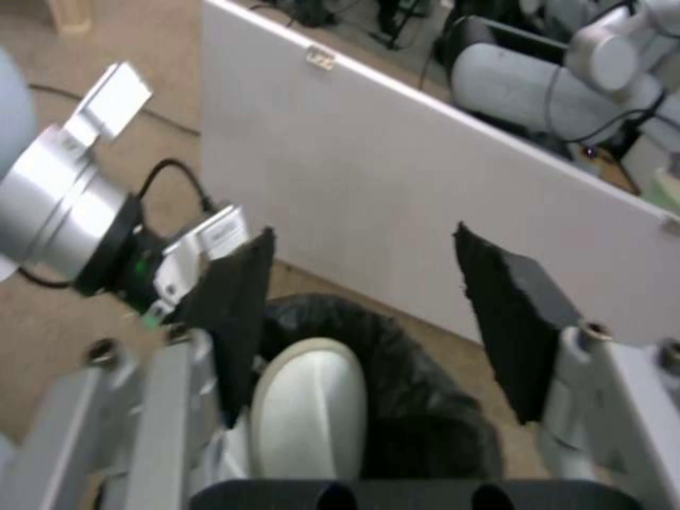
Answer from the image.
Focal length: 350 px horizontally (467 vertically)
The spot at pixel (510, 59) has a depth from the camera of 0.952 meters.
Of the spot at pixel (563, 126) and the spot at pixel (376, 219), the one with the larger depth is the spot at pixel (563, 126).
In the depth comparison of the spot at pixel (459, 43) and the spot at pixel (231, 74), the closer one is the spot at pixel (231, 74).
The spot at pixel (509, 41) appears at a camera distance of 1.050 meters.
